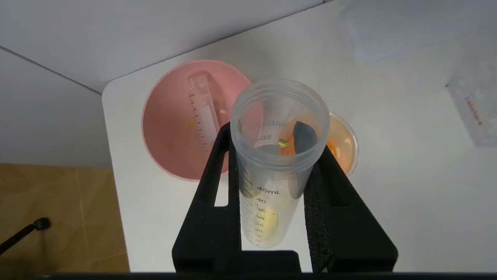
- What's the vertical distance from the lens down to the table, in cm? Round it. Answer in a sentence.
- It's 36 cm up.
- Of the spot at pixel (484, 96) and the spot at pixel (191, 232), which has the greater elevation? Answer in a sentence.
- The spot at pixel (191, 232) is higher.
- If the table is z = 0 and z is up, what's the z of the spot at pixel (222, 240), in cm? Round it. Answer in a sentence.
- It's 29 cm up.
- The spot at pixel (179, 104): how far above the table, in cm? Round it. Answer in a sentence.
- It's 4 cm up.
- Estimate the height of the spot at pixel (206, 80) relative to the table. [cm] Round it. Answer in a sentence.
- It's 5 cm up.
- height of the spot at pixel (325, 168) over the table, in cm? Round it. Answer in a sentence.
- It's 26 cm up.
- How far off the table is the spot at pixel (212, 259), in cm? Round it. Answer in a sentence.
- Its height is 29 cm.
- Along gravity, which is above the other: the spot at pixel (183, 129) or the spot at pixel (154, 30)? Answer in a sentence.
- The spot at pixel (154, 30) is higher.
